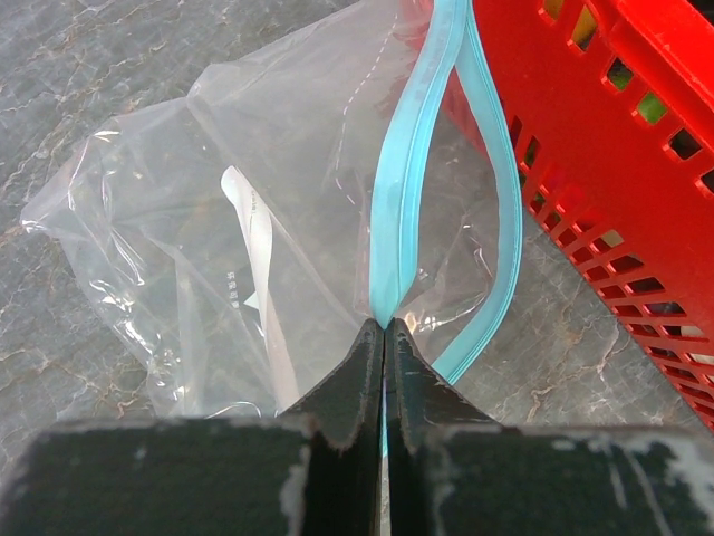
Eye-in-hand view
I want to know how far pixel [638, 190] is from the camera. Approx. 18.3 cm
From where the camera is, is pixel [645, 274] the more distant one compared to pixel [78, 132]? No
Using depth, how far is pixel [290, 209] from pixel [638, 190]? Approx. 23.8 cm
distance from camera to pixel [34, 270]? Approx. 37.5 cm
